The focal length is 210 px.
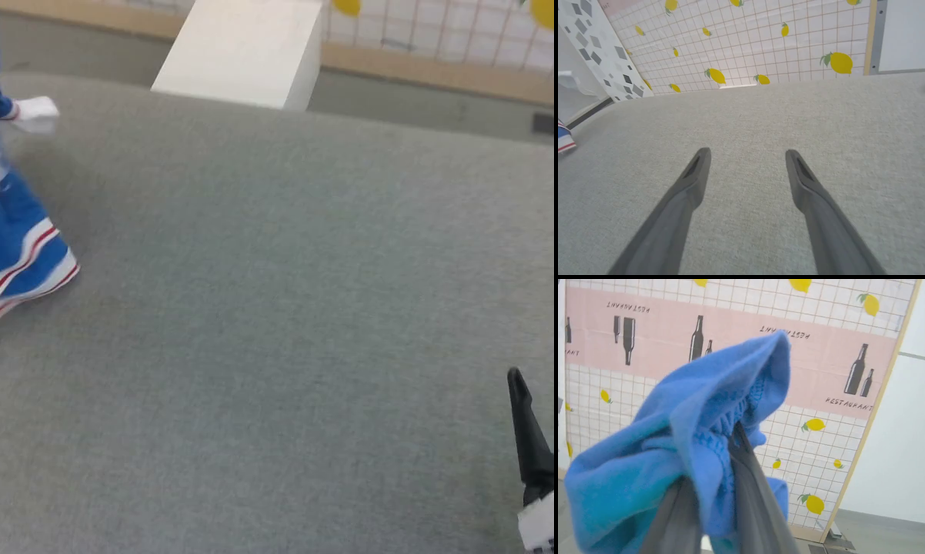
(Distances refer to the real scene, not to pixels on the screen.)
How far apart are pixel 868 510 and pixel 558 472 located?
1625 mm

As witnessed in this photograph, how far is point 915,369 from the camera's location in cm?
99.4

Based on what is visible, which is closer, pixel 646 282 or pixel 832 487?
pixel 646 282

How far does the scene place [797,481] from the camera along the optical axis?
93.1 cm

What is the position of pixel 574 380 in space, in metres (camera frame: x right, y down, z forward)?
(-0.708, -0.153, 0.785)

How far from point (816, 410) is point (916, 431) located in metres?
0.592

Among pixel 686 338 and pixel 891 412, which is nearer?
pixel 686 338

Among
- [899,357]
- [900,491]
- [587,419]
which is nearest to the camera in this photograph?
[587,419]

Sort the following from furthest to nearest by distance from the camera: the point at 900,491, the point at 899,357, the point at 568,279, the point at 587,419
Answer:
1. the point at 900,491
2. the point at 899,357
3. the point at 587,419
4. the point at 568,279

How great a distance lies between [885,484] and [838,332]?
84.5 centimetres

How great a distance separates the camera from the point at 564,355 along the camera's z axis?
0.750 metres

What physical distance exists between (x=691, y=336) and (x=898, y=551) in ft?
4.431

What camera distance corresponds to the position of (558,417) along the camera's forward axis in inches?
32.71

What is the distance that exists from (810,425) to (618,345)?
818mm

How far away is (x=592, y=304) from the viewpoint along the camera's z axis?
0.698m

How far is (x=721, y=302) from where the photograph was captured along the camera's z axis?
2.352 ft

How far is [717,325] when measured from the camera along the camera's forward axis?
73.9 centimetres

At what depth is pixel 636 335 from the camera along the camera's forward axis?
0.739 m

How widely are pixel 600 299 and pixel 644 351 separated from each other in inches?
10.09

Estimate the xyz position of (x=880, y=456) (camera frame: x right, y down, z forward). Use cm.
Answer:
(67.3, 19.7, 111.7)

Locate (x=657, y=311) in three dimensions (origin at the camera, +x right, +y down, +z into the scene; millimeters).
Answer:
(-310, -390, 716)

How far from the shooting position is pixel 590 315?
709mm
